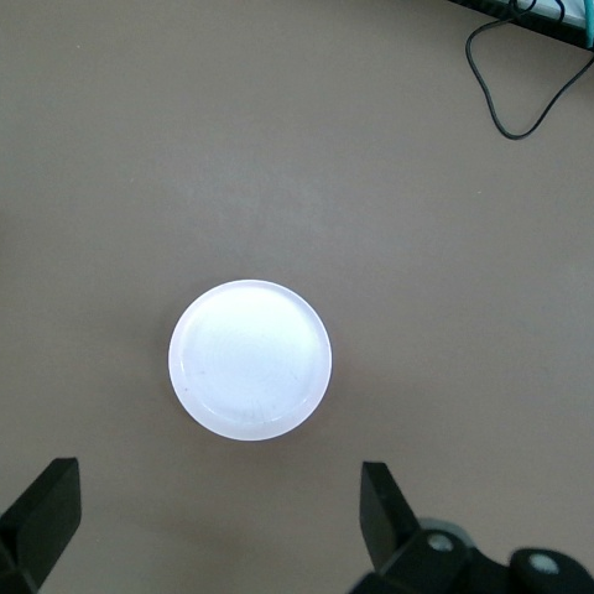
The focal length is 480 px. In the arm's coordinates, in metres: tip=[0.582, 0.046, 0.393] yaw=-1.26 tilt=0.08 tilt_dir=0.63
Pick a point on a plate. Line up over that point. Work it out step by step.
Plate: at (249, 352)
Spot straight below the gripper: (252, 335)
Error right in the picture ~ -0.004 m
Error up in the picture ~ -0.020 m
Picture right, in the arm's axes = (cos(yaw), sin(yaw)) = (cos(-1.26), sin(-1.26)) = (0.306, -0.952)
Picture up, in the arm's axes = (-sin(yaw), cos(yaw)) = (0.952, 0.306)
Move = error right * picture right + error up * picture up = -0.004 * (0.306, -0.952) + (-0.020) * (0.952, 0.306) = (-0.020, -0.002) m
New position = tip + move = (0.582, 0.046) + (-0.020, -0.002) = (0.562, 0.044) m
Length of the move = sqrt((-0.020)**2 + (-0.002)**2) = 0.02010 m
Lined up before the move (within 0.02 m)? 0.02010 >= 0.02, so no
